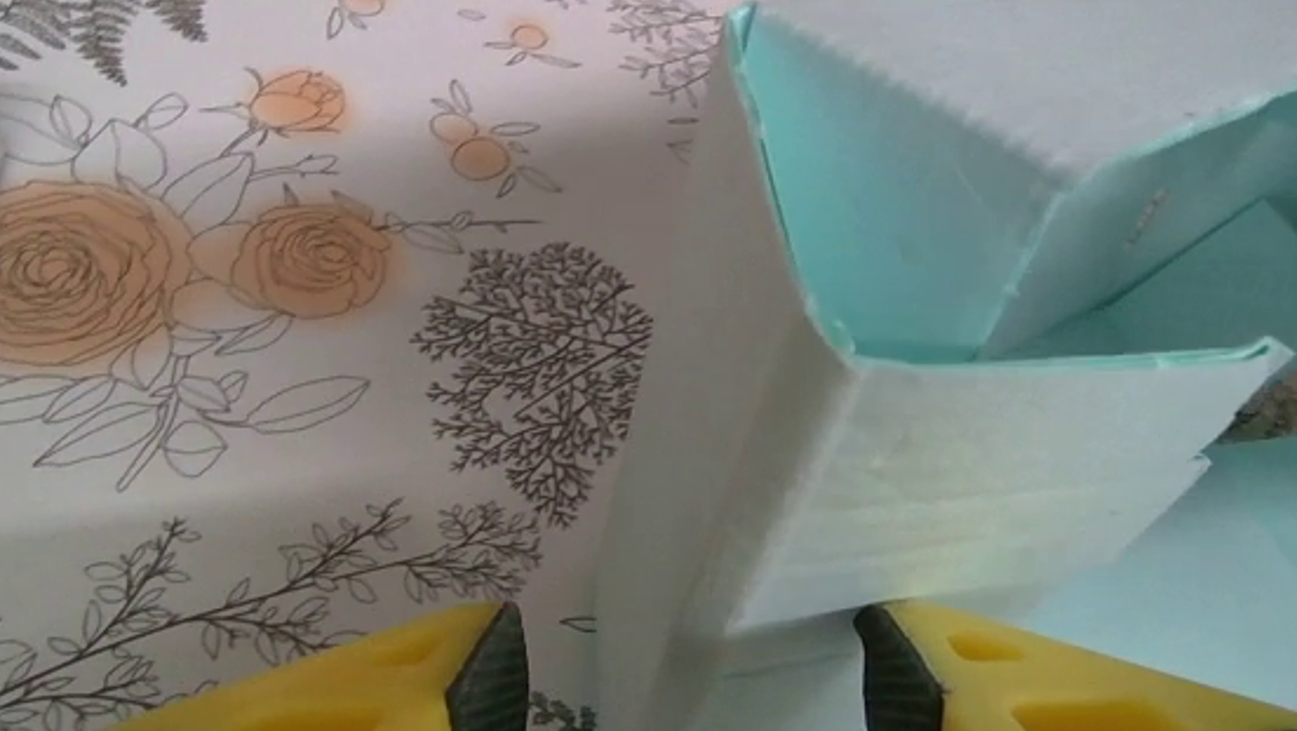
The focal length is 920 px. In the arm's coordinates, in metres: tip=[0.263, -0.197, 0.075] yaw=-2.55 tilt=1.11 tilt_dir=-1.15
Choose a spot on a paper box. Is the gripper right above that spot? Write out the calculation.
Paper box: pixel (1030, 212)
Where the gripper would land: (697, 644)
Offset right in the image ≈ 0.011 m
Offset up in the image ≈ 0.019 m
Image right, in the arm's axes = (cos(yaw), sin(yaw)) = (cos(-2.55), sin(-2.55)) = (-0.830, -0.558)
Image up, in the arm's axes = (-sin(yaw), cos(yaw)) = (0.558, -0.830)
Move = offset right · image right + offset up · image up = 0.011 · (-0.830, -0.558) + 0.019 · (0.558, -0.830) = (0.001, -0.022) m
Target = tip + move = (0.263, -0.197) + (0.001, -0.022) = (0.264, -0.219) m
Length of the move = √(0.001² + (-0.022)²) = 0.022 m
Lined up (within 0.02 m)? 0.022 ≥ 0.02, so no
